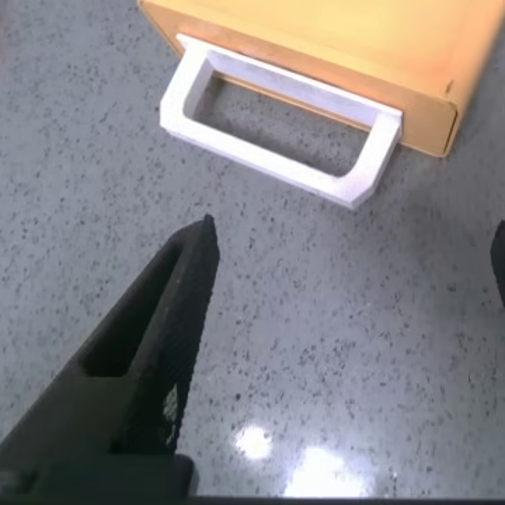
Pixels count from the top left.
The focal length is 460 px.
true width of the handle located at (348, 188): 6 centimetres
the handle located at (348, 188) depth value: 26 centimetres
